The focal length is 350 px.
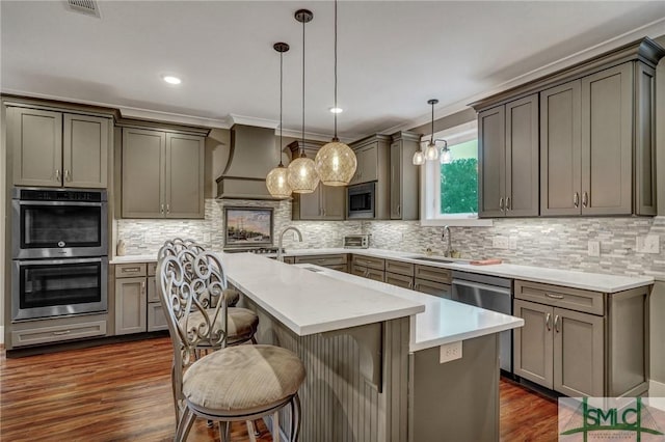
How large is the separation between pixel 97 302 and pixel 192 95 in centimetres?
244

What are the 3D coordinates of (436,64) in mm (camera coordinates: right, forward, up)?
(909, 3055, 1361)

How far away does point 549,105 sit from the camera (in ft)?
9.47

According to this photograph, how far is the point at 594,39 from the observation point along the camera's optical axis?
264 cm

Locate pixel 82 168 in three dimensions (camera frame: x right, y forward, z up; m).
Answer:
(-2.64, 3.71, 0.55)

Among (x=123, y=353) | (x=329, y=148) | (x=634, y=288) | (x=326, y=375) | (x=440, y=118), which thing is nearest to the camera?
(x=326, y=375)

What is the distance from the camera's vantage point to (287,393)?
1.27 meters

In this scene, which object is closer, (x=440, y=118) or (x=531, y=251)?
(x=531, y=251)

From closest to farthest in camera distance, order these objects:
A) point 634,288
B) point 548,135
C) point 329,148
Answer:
point 329,148, point 634,288, point 548,135

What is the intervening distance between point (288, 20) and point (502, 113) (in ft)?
6.93

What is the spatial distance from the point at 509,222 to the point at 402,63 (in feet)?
6.22

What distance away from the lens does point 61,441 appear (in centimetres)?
212

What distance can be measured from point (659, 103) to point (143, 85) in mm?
4367

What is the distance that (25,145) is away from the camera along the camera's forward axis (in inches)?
137

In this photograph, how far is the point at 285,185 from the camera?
269 centimetres

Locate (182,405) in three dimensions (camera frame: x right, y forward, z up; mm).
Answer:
(-748, 1749, -919)

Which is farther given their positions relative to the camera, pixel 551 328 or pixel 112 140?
pixel 112 140

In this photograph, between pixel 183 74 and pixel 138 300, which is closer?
pixel 183 74

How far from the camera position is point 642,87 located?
242 centimetres

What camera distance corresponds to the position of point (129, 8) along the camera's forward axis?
7.45ft

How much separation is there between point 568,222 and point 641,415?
57.8 inches

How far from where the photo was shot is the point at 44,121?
3551 mm

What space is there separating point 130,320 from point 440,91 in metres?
4.17
